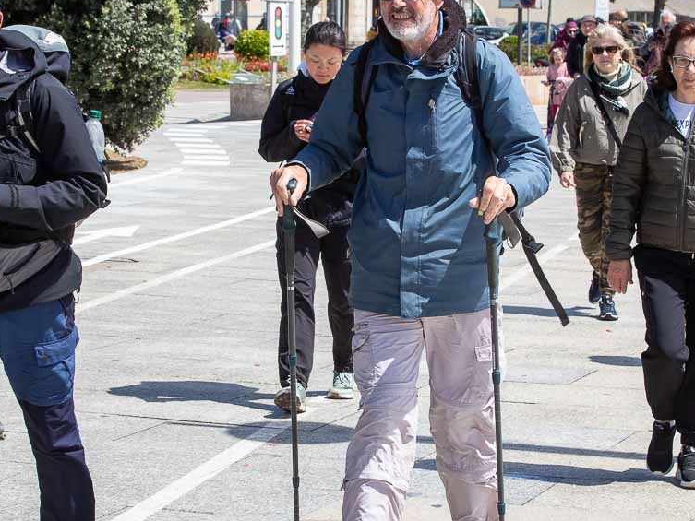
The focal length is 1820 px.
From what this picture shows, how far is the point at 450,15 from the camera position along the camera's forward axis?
545 cm

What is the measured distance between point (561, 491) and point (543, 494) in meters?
0.09

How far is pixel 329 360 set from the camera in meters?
9.96

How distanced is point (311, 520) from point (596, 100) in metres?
5.21

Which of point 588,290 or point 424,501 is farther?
point 588,290

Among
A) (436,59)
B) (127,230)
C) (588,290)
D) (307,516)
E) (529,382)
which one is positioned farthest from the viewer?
(127,230)

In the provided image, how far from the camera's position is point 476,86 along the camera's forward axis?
210 inches

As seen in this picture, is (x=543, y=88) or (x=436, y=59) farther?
(x=543, y=88)

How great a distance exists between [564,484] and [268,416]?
5.91 ft

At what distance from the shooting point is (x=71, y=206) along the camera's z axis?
17.8 ft

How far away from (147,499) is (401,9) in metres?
2.46

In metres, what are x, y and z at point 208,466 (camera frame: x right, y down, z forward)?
(-0.56, 0.83, 7.38)

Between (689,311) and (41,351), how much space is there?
2.83m

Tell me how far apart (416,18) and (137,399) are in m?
4.02

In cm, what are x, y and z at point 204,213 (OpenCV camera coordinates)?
(-140, -46, 1783)

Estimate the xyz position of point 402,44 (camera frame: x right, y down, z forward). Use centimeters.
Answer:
(16, -63, 533)

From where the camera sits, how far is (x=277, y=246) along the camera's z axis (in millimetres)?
8595

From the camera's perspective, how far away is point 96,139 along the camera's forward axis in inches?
410

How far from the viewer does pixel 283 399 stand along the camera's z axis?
8515 mm

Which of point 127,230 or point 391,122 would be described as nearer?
point 391,122

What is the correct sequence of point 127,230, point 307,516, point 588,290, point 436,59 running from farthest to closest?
point 127,230 > point 588,290 > point 307,516 > point 436,59

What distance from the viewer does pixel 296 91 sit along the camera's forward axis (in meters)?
8.37

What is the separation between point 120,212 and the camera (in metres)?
17.9
